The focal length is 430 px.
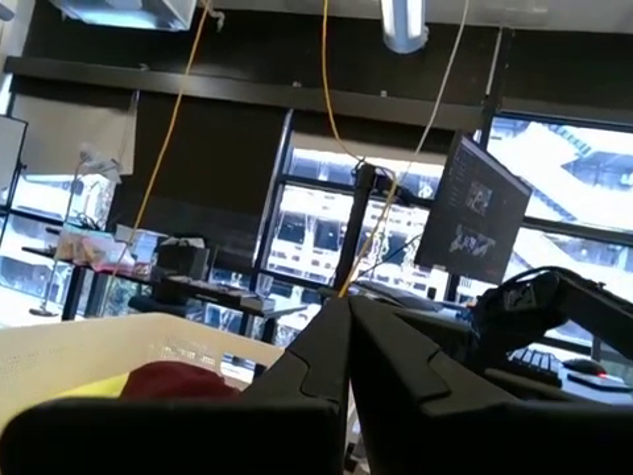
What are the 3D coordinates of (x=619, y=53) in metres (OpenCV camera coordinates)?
(2.170, -1.321, 3.137)

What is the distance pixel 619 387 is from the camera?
1103 millimetres

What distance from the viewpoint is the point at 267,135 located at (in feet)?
11.54

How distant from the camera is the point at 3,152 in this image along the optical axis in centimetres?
366.9

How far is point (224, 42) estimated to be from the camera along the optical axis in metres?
3.68

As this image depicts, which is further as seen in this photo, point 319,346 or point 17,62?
point 17,62

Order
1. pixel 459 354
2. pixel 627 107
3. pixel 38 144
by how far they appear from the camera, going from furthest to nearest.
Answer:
pixel 38 144 → pixel 627 107 → pixel 459 354

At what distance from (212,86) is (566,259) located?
314.2 cm

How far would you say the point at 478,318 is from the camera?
1.912 feet

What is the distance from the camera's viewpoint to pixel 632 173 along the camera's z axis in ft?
10.33

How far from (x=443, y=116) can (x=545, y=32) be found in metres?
0.96

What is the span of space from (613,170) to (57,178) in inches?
178.61

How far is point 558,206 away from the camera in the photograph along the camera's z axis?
10.605 ft

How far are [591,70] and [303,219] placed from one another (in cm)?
237.0

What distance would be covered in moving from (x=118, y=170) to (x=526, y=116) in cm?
333.2

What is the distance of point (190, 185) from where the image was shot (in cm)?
356.2

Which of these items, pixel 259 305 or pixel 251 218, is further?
pixel 251 218

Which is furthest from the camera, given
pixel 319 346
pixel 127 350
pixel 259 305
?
pixel 259 305

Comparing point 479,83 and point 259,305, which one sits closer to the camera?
point 259,305

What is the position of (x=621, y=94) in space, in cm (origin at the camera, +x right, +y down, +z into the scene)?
(216.8, -101.8, 310.6)

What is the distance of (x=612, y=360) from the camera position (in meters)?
1.91

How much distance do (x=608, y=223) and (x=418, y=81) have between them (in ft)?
5.73

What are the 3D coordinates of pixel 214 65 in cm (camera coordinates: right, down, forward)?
(-88.9, -149.0, 366.7)
